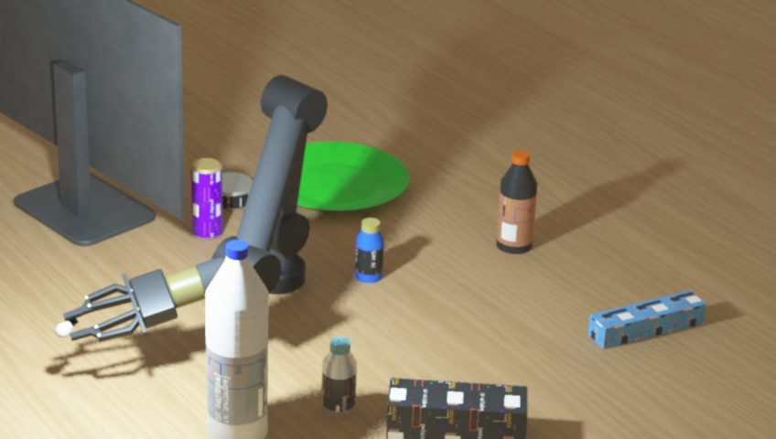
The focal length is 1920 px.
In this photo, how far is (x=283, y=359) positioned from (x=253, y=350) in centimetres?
28.0

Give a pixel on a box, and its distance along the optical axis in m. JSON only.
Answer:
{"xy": [646, 319], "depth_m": 3.050}

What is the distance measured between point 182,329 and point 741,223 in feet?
3.402

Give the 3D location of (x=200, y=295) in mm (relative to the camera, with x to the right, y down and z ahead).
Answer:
(-279, 114, 2873)

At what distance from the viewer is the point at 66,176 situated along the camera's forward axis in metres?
3.320

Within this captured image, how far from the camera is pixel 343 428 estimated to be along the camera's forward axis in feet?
9.260

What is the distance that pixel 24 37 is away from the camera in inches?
131.02

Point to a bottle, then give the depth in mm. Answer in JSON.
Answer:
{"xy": [517, 207], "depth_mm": 3247}

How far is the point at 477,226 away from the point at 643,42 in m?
0.919

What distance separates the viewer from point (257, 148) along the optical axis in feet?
11.828

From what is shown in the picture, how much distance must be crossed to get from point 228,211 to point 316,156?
0.826 feet

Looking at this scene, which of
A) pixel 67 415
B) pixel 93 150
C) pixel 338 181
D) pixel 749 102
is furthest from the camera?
pixel 749 102

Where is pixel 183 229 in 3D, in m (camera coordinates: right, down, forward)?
(-0.353, 0.017, 3.326)

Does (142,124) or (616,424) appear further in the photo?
(142,124)

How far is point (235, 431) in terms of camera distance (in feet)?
9.043

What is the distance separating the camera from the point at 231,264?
2.657 m

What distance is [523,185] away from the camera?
3232 millimetres

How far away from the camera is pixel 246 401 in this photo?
2735 mm
